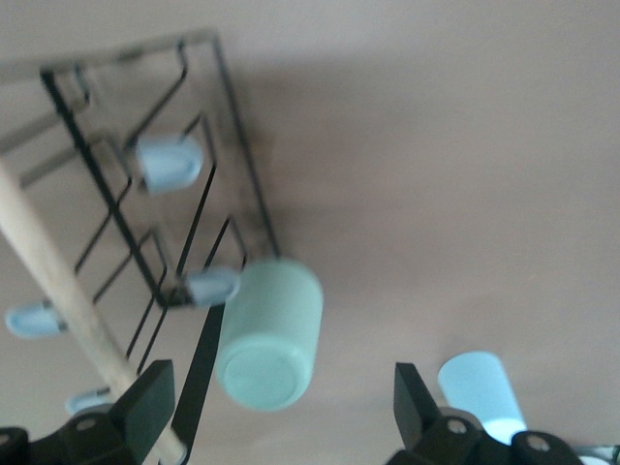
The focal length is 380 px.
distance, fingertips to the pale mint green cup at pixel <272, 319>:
8.8 centimetres
